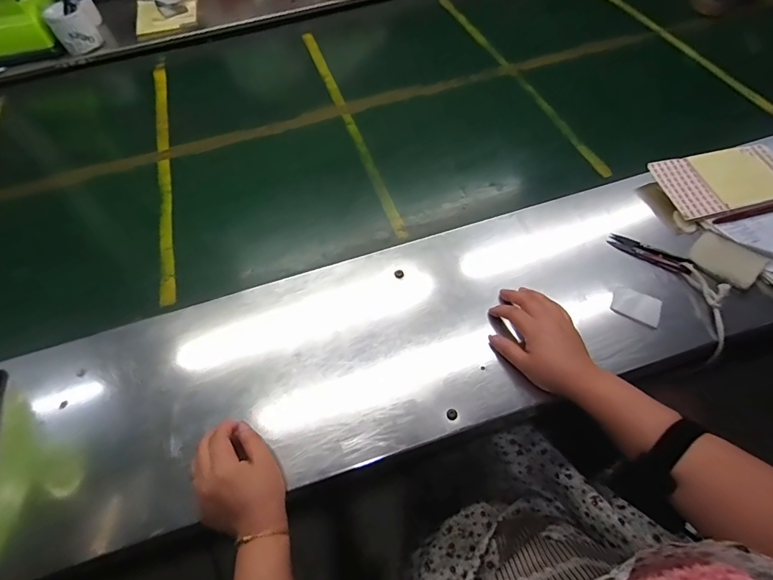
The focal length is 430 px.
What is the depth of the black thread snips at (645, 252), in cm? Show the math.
Edge pixels: (607, 240), (692, 270)
Real size ≈ 11.9 cm
Size in pixels = √((692 − 607)² + (270 − 240)²) = 90 px
Distance from the camera = focal length × real size / size in pixels = 430 × 11.9 / 90 = 56.9 cm
